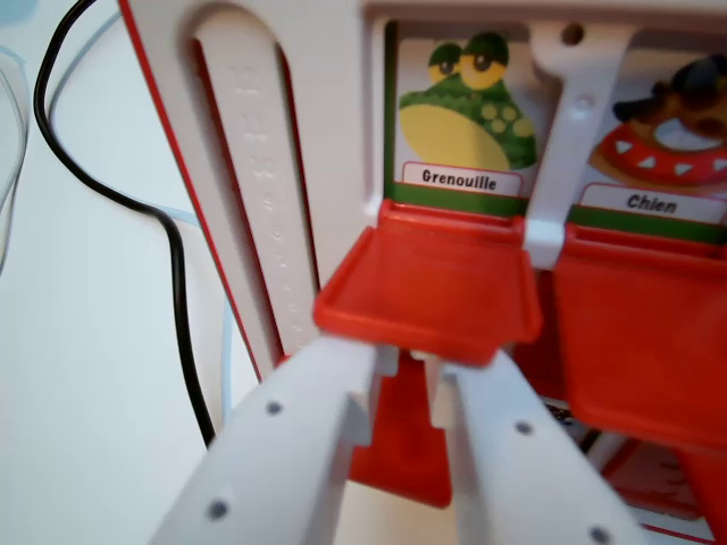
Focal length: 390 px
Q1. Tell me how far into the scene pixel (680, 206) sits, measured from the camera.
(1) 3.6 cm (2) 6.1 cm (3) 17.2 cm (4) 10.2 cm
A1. (2)

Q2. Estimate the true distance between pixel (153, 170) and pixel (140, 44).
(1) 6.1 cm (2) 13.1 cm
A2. (2)

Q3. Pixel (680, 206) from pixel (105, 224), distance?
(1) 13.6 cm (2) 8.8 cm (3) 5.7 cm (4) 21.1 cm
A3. (4)

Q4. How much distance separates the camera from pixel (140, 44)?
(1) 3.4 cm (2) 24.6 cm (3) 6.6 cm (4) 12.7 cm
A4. (3)

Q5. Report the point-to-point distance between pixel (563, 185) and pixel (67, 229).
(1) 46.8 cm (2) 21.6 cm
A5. (2)

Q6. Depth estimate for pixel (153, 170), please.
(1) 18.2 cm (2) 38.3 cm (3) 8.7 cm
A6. (1)

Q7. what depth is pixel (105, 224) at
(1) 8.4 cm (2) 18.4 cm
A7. (2)

